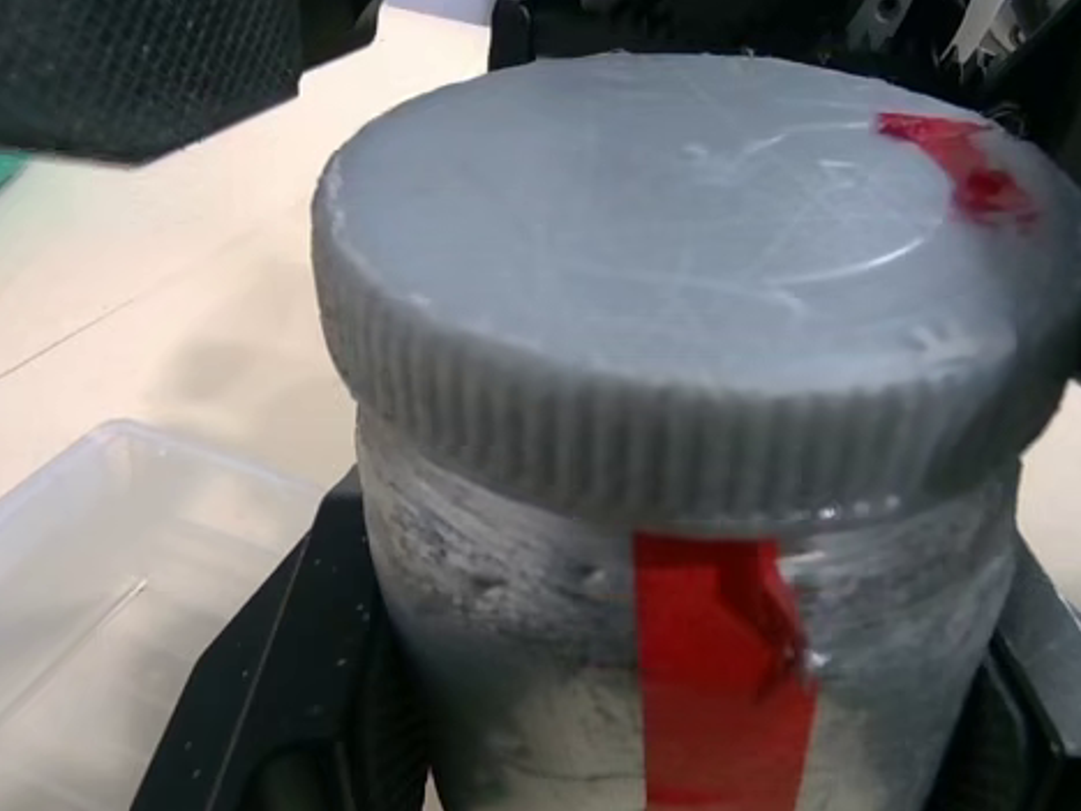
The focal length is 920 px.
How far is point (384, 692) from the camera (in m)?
0.066
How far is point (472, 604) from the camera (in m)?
0.058
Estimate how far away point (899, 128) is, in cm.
6.5
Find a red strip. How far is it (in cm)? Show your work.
Location: (728, 708)
Endpoints: (646, 751), (808, 746)
Size in the image = √((808 − 646)² + (751 − 746)²) = 162 px
True size ≈ 1.0 cm
Distance from the camera = focal length × true size / size in the image = 920 × 1.0 / 162 = 5.7 cm
